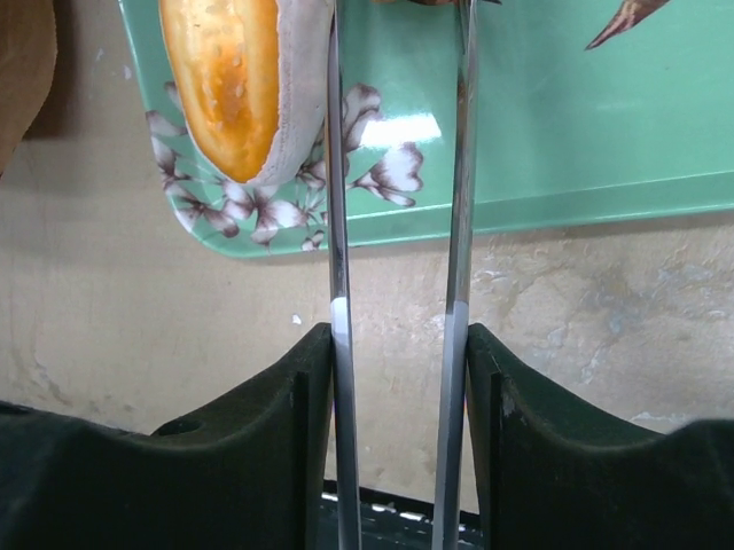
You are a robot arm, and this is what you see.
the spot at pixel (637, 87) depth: 17.6 cm.
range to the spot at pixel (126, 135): 29.3 cm.
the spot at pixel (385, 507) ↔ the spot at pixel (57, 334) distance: 26.1 cm.
